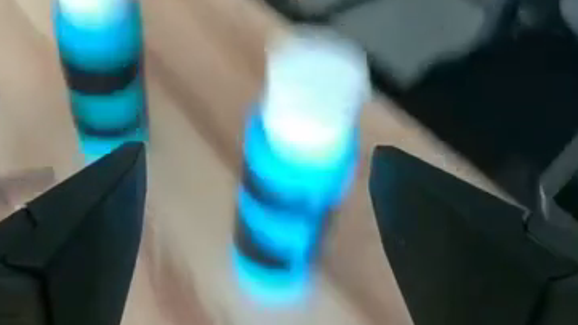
The lateral move that lines the hand up with the white cap at x=317, y=69 is 1.6 centimetres right.
The forward offset of the white-capped blue bottle at x=303, y=122 from the gripper's fingertips along the tool axis is 3.0 centimetres.
Aligning the TCP with the white-capped blue bottle at x=303, y=122 requires a shift to the right.
The forward distance from the fingertips along the tool axis to the white cap at x=317, y=69 is 3.4 centimetres.
According to the wrist camera, the white cap at x=317, y=69 sits relative to the claw's center line at 1.3 centimetres up.
